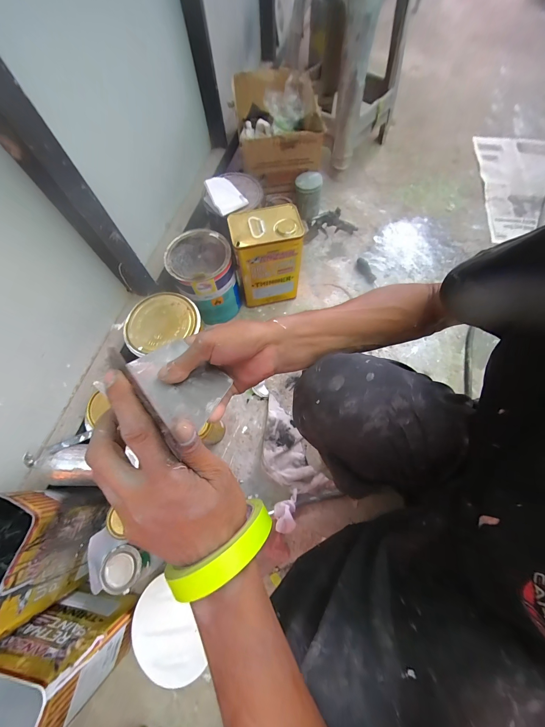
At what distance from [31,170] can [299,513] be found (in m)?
0.787

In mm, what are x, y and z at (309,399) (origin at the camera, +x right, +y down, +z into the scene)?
(38, 37, 271)

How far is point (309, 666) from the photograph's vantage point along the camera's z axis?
0.219 m

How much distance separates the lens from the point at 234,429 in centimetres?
66.3

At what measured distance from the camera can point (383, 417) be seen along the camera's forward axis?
0.236m

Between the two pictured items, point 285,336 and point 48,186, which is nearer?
point 285,336

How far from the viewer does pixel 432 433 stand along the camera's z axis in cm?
27.3

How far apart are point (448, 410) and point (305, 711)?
27.2cm

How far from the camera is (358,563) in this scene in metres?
0.312

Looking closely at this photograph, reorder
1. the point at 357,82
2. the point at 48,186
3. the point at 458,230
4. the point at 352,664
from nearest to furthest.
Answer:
the point at 352,664 < the point at 48,186 < the point at 357,82 < the point at 458,230

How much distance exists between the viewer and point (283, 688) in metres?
0.171

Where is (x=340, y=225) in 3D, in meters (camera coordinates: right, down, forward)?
(0.224, -0.456, 0.853)

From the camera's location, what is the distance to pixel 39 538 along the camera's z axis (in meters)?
0.400

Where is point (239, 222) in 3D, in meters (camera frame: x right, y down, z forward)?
(-0.075, -0.320, 0.590)

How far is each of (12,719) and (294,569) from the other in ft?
1.528

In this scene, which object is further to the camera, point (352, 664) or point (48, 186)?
point (48, 186)

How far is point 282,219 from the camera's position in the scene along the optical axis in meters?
0.604

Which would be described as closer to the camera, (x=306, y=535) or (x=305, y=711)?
(x=305, y=711)

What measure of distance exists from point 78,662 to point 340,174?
1411mm

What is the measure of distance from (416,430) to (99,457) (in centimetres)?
27.6

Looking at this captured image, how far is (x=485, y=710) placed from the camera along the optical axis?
0.241 meters

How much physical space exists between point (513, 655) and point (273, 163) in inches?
40.17

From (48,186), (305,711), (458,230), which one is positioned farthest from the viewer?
(458,230)
